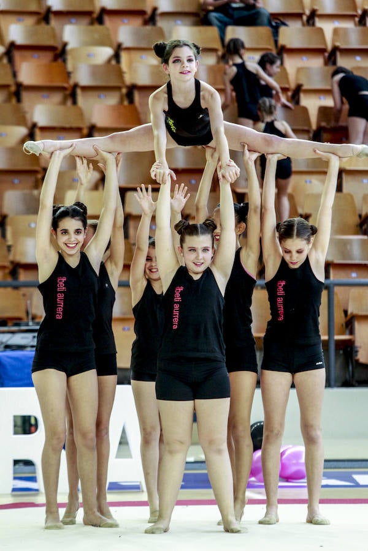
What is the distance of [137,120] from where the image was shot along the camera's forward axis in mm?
16859

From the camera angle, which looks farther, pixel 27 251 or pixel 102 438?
pixel 27 251

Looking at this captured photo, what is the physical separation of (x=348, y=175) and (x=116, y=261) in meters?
8.34

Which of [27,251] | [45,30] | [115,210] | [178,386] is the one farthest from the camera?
[45,30]

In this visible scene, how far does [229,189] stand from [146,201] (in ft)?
2.36

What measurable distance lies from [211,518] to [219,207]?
1668 mm

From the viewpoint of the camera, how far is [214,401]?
6937mm

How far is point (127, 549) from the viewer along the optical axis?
634cm

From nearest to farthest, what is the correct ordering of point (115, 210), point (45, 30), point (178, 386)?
point (178, 386) < point (115, 210) < point (45, 30)

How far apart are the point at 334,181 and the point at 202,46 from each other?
1021cm

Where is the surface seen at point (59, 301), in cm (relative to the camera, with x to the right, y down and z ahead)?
(-62, 13, 754)

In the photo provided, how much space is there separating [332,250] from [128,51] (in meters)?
5.30

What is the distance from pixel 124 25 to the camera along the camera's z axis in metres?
19.5

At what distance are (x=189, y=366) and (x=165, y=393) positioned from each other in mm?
166

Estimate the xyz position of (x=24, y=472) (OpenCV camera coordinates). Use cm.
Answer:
(-123, 153, 1164)

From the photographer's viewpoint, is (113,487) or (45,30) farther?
(45,30)

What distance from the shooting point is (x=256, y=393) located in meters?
12.7

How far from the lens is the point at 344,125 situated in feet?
56.4

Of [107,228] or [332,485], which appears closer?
[107,228]

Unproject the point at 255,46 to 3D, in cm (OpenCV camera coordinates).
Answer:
(88, -281, 1852)

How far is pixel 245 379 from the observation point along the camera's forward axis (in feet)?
25.2

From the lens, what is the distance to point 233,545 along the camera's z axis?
6426mm

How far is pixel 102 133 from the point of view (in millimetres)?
16469
